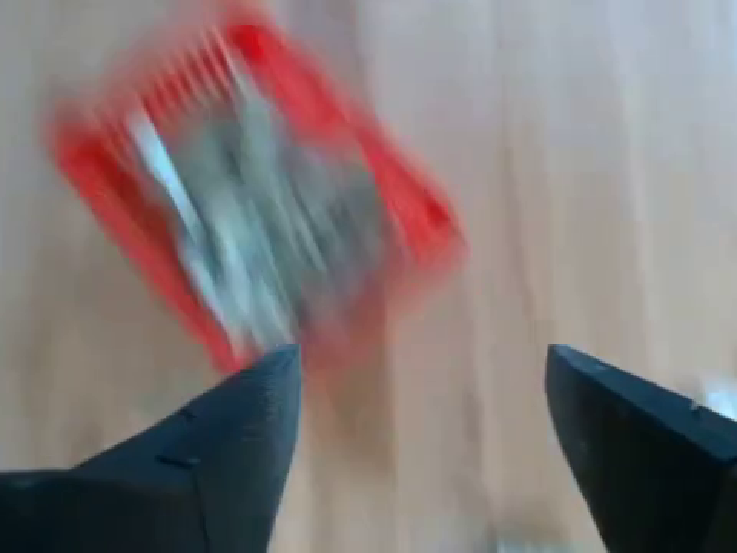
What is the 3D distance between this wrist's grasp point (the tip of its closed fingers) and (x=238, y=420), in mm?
49

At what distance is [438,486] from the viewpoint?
9.33 inches

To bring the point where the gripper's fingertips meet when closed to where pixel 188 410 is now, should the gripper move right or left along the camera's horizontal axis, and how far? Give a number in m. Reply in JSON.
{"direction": "left", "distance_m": 0.040}

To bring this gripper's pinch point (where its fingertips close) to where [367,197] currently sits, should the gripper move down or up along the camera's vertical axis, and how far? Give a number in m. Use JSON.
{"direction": "up", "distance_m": 0.055}

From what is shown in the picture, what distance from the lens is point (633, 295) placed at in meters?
0.251

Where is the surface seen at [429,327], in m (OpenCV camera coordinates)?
(0.031, 0.026, 0.252)

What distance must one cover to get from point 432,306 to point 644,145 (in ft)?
0.481

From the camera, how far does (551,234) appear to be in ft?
0.849

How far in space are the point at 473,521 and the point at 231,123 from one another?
22.0 cm

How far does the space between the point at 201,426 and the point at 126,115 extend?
0.656 ft

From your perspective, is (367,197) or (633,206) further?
(633,206)

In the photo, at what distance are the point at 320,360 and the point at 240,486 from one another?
0.585ft

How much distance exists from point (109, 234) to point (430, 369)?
7.17 inches

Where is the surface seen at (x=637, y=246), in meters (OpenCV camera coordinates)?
(0.141, -0.016, 0.256)

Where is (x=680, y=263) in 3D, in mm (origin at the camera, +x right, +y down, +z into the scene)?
(162, -7, 253)

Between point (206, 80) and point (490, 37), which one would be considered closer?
point (206, 80)

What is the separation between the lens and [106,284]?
0.261 metres

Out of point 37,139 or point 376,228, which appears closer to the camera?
point 376,228

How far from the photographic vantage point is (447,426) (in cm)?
24.2

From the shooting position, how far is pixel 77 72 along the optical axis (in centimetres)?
28.5

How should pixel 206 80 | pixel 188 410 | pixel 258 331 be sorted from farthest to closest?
pixel 206 80 > pixel 258 331 > pixel 188 410

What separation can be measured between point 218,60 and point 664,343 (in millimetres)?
258

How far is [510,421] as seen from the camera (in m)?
0.241

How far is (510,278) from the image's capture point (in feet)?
0.837

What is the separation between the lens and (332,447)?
9.53 inches

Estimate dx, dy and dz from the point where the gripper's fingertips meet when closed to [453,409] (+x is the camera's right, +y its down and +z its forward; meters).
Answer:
(0.028, 0.046, 0.135)

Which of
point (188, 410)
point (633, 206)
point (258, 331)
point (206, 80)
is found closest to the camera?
point (188, 410)
